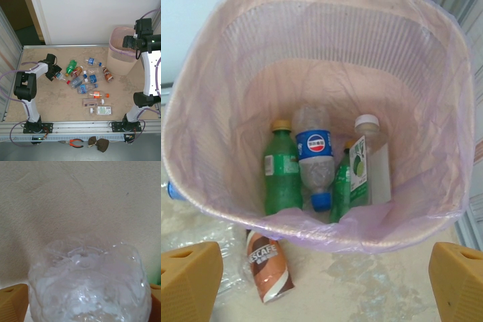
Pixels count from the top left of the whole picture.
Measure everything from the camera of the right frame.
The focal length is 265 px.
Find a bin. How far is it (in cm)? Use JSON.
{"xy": [331, 73], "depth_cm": 37.2}
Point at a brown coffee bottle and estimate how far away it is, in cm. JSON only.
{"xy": [268, 265], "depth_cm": 39.7}
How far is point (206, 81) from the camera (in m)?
0.250
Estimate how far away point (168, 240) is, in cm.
45.2
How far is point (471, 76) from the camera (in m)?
0.225
